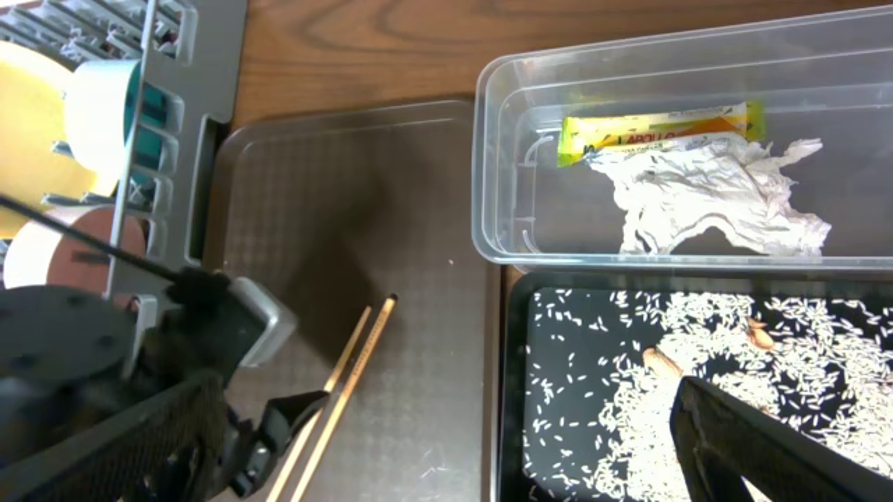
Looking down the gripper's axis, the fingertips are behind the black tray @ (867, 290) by 0.182 m.
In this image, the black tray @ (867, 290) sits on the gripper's right.
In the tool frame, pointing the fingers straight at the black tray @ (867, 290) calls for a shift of 0.273 m right and 0.073 m down.
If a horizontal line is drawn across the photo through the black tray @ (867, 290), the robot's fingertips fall below it.
